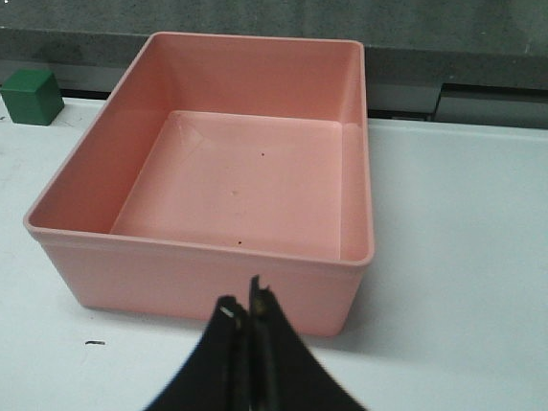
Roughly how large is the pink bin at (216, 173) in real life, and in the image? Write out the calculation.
Physical size ~ 23.6 cm
Opposite edges: (56, 174), (369, 189)
Size in the image = sqrt((369 - 56)**2 + (189 - 174)**2) = 313 px
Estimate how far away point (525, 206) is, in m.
0.470
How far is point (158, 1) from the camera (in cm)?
63.3
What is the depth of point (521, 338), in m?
0.365
